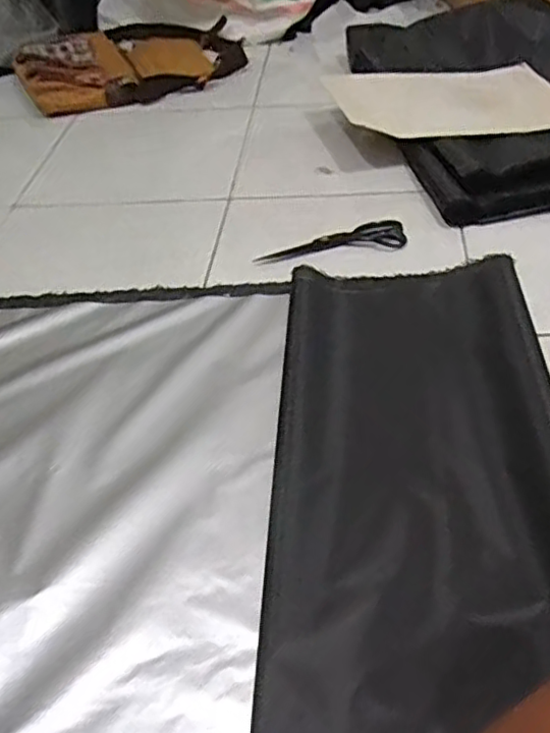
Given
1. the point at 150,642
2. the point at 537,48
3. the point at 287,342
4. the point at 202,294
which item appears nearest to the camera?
the point at 150,642

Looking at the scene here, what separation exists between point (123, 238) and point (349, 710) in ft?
2.82

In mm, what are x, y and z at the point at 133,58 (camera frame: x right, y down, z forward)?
(-339, -753, 1718)

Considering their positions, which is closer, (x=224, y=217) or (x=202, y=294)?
(x=202, y=294)

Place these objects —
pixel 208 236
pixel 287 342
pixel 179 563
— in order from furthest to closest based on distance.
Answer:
pixel 208 236 > pixel 287 342 > pixel 179 563

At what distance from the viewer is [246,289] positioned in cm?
94.4

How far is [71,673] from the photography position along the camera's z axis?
0.54 m

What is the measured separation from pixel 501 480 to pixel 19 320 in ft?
2.31

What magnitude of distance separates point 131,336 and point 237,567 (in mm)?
398

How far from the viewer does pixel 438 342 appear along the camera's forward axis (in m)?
0.76

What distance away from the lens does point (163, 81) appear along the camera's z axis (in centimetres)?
152.2

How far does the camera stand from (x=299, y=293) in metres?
0.89

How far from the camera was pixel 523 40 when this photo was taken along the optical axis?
141.6 cm

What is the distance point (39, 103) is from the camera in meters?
1.51

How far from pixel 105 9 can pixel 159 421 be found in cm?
144.4

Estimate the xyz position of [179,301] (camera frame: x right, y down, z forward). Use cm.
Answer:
(-13.5, -8.7, 93.7)

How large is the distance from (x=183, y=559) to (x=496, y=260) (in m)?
0.61

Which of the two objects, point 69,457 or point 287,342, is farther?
point 287,342

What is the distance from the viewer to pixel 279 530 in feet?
2.00

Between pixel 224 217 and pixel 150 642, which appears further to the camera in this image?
pixel 224 217

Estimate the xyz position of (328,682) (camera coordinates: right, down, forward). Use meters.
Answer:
(0.045, 0.276, 0.489)

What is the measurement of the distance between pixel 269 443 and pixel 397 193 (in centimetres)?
60.7

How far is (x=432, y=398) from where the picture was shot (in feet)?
2.29
